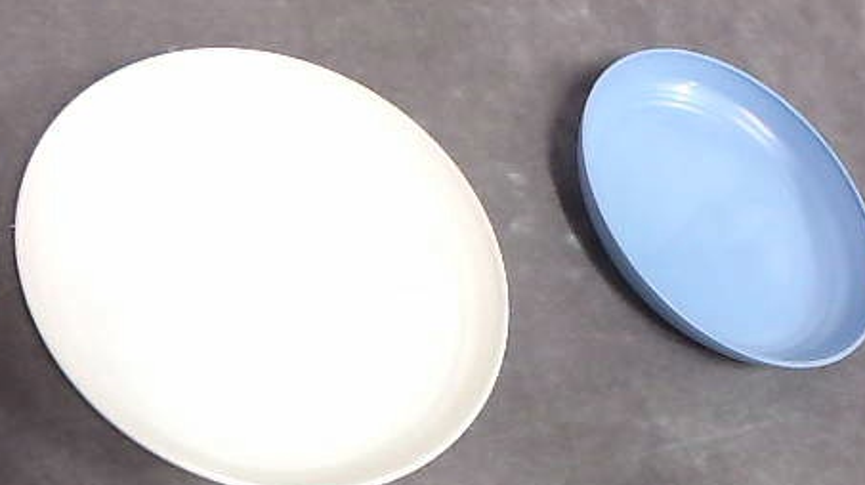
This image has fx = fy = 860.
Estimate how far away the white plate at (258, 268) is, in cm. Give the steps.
True size ≈ 20.3 cm
Edge pixels: (31, 157), (491, 386)
Apparent size = √((491 − 31)² + (386 − 157)²) = 514 px
Distance = focal length × true size / apparent size = 860 × 20.3 / 514 = 34.0 cm
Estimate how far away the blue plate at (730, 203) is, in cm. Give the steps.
True size ≈ 20.5 cm
Edge pixels: (593, 80), (858, 344)
Apparent size = √((858 − 593)² + (344 − 80)²) = 374 px
Distance = focal length × true size / apparent size = 860 × 20.5 / 374 = 47.1 cm
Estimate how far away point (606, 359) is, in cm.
43.2
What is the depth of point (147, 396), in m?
0.322
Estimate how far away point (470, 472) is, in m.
0.377
